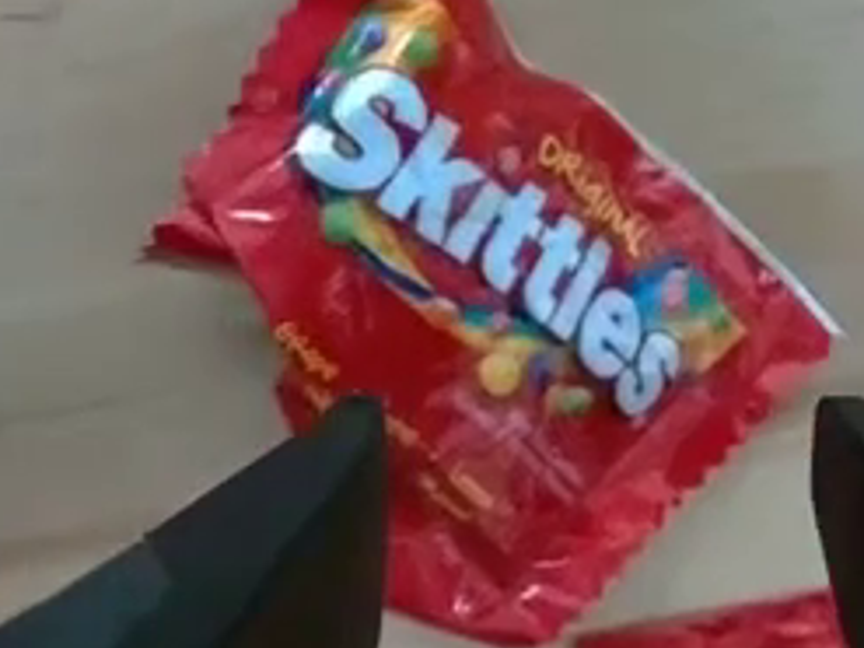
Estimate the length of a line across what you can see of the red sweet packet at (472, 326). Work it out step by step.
True size ≈ 7.3 cm
Endpoints: (237, 102), (666, 510)
Size in pixels = √((666 − 237)² + (510 − 102)²) = 592 px
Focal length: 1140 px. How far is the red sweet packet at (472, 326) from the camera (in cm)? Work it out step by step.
Depth = focal length × true size / size in pixels = 1140 × 7.3 / 592 = 14.1 cm
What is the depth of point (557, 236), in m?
0.133
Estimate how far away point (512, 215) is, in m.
0.130
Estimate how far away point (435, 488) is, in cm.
13.3
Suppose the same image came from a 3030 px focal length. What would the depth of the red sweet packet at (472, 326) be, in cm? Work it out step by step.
Depth = focal length × true size / size in pixels = 3030 × 7.3 / 592 = 37.4 cm
